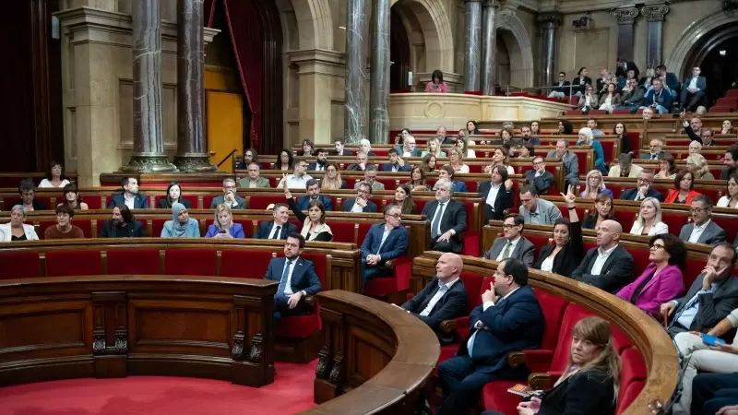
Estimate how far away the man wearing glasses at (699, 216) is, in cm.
451.6
